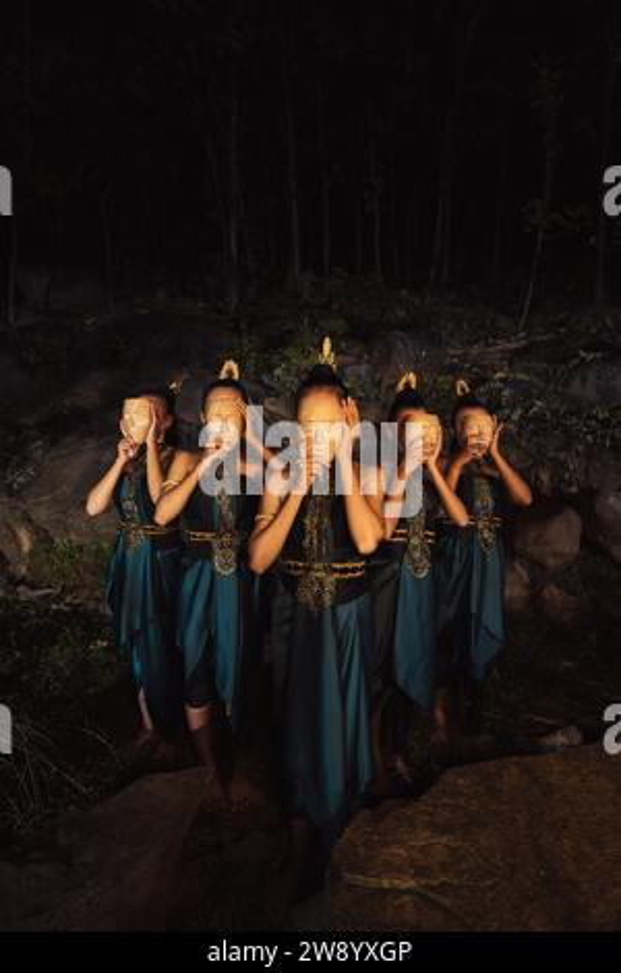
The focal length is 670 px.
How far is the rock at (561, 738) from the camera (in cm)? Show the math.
Edge pixels: (539, 744), (582, 734)
True span ≈ 27.8 cm
Span in pixels = √((582 − 539)² + (744 − 734)²) = 44 px
Depth = focal length × true span ÷ span in pixels = 670 × 27.8 ÷ 44 = 423.3 cm
